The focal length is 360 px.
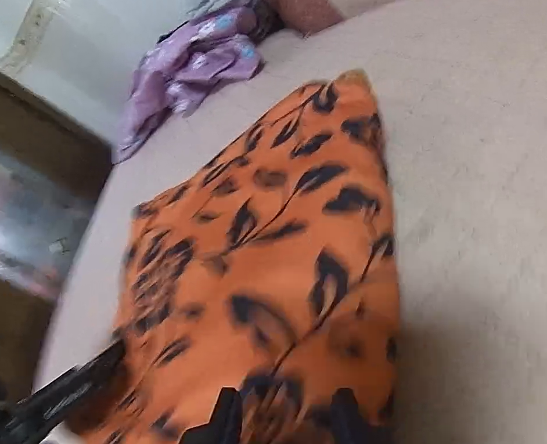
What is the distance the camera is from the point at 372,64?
1.124ft

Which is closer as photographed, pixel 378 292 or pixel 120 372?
pixel 378 292

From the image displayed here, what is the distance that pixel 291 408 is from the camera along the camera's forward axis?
0.13 meters

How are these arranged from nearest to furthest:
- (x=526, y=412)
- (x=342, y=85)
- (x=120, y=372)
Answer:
(x=526, y=412) → (x=120, y=372) → (x=342, y=85)

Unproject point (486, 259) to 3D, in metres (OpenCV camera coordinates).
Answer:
(0.107, 0.014, 0.157)

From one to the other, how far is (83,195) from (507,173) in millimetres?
1189

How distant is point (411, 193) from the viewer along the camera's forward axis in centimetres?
21.5

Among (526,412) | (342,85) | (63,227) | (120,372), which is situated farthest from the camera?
(63,227)

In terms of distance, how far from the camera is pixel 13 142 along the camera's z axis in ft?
3.02

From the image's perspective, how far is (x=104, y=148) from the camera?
3.843 ft

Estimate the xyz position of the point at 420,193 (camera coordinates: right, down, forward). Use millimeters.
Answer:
(91, -21, 211)

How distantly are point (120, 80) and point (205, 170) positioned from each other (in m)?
1.00

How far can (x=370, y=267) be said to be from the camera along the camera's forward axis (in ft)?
0.53

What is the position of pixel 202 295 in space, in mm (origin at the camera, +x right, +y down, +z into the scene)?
(-40, 41, 198)

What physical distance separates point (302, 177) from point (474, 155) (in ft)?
0.37

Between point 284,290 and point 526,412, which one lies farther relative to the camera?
point 284,290

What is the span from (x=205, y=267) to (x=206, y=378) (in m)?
0.07

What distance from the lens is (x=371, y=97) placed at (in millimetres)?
255

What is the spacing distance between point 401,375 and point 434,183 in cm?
12.0

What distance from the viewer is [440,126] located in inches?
9.19

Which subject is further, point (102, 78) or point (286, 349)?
point (102, 78)

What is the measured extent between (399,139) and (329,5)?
0.38 m

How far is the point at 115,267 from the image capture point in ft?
1.53
